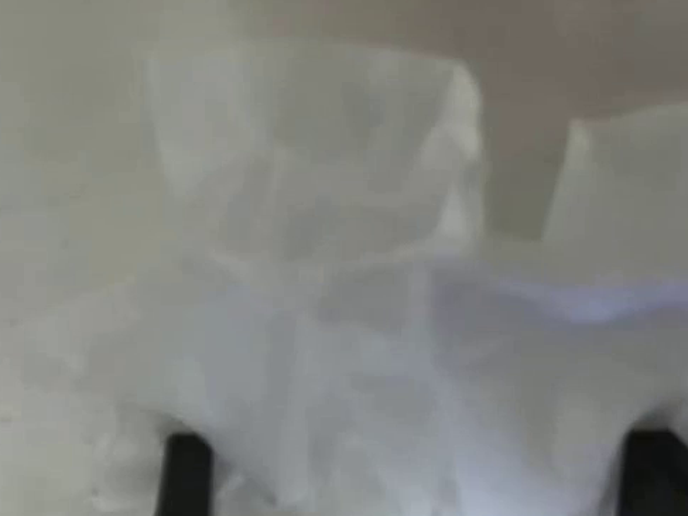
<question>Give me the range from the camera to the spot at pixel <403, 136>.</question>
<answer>13.5 centimeters</answer>
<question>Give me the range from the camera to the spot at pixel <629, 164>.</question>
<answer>14.2 centimeters</answer>
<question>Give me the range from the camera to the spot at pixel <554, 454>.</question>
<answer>14.7 centimeters</answer>
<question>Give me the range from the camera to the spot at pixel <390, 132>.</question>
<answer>13.5 centimeters</answer>
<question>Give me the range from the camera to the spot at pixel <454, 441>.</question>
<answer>14.8 centimeters</answer>
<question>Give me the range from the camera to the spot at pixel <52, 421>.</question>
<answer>15.9 centimeters</answer>
